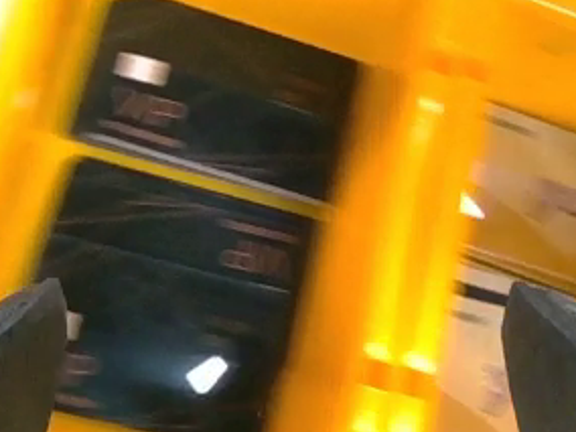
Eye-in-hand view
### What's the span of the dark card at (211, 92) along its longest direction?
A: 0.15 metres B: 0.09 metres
B

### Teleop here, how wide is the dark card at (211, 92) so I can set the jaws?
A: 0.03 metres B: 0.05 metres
B

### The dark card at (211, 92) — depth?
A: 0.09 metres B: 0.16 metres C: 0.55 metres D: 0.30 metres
D

